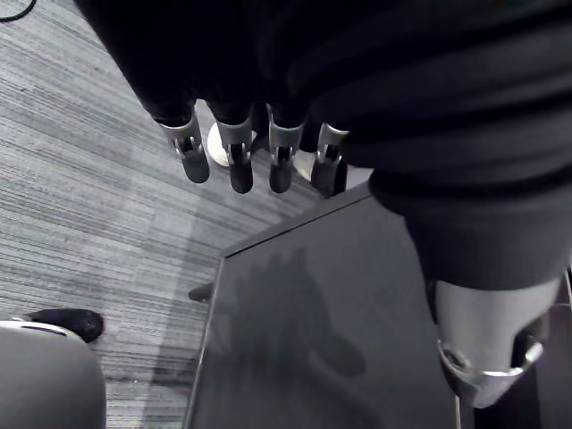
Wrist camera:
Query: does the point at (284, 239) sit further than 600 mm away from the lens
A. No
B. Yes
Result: A
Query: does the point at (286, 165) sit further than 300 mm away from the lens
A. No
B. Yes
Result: A
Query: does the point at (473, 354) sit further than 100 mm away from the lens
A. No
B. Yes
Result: A
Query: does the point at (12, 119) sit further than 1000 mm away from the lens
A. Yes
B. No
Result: B
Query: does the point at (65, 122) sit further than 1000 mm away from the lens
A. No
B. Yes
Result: A
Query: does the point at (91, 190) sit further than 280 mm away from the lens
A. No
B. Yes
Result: B
